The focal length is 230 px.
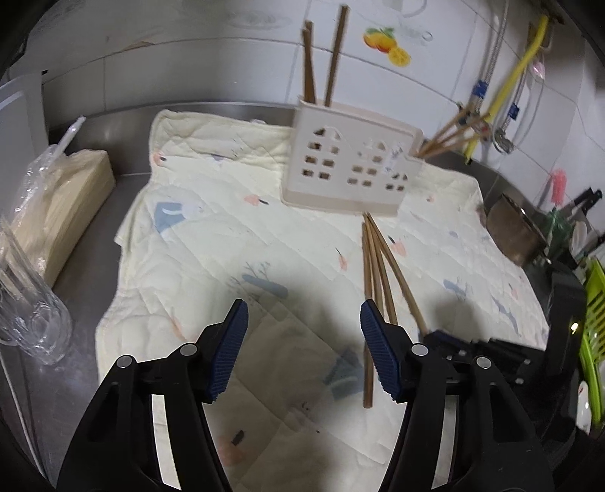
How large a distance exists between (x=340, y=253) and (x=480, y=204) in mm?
510

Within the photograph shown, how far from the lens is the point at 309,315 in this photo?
0.679 feet

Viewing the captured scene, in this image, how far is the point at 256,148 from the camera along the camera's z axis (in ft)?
1.08

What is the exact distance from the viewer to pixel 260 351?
0.17m

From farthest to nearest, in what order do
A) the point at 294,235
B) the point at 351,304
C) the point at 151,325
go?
1. the point at 294,235
2. the point at 351,304
3. the point at 151,325

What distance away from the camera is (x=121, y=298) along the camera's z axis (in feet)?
0.54

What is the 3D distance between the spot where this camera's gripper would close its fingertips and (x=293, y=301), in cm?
8.6

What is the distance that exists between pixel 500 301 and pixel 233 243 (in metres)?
0.41

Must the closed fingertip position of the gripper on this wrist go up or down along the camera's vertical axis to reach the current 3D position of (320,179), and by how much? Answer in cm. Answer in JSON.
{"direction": "up", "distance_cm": 11.8}

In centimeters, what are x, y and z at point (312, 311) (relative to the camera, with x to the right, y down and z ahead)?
(0.7, 6.2, 21.0)

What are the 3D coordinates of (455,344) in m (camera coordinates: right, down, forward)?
(0.134, 0.090, 0.163)

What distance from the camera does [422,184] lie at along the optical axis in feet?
1.46

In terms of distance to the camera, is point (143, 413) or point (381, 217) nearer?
point (143, 413)

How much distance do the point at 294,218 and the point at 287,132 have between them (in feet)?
0.45

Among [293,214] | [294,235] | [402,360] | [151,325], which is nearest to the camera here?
[402,360]

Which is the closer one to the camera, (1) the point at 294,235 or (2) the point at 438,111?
(1) the point at 294,235

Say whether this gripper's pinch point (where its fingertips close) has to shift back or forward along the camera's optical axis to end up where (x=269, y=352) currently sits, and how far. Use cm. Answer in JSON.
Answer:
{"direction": "forward", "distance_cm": 4.2}

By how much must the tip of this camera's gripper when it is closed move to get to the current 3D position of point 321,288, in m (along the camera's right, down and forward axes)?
(0.017, 0.009, 0.102)

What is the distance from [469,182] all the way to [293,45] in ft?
1.69

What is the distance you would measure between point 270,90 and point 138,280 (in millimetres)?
325

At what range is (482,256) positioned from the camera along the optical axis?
1.139 ft

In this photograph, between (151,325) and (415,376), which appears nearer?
(415,376)

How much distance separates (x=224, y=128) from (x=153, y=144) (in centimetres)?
11.8

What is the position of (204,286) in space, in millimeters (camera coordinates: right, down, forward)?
(-94, 39, 202)

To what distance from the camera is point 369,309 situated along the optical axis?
10.6cm

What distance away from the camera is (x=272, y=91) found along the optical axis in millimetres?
312

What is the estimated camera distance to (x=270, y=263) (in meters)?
0.24
